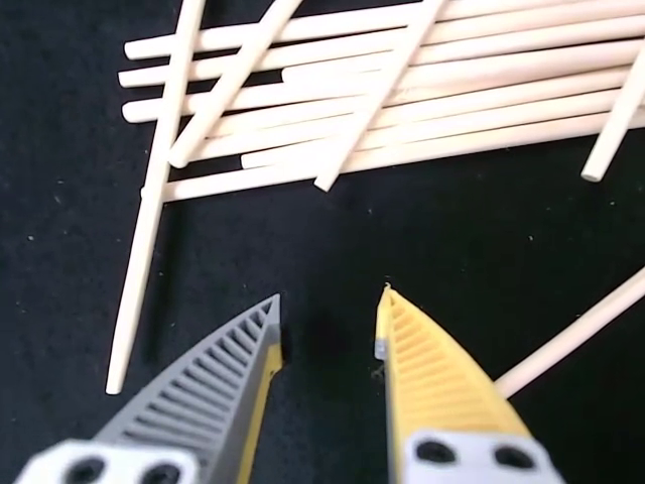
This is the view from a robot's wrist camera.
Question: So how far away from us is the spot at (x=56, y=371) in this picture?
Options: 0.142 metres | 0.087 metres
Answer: 0.142 metres

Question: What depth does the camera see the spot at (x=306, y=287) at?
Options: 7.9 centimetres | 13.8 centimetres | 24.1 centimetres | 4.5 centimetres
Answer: 13.8 centimetres

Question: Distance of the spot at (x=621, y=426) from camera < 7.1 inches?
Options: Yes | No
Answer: Yes

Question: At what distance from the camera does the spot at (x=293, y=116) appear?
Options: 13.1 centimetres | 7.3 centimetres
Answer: 13.1 centimetres

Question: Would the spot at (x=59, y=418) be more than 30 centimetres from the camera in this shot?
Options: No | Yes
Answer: No

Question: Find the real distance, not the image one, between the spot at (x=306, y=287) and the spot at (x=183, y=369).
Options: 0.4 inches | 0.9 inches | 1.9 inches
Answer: 1.9 inches

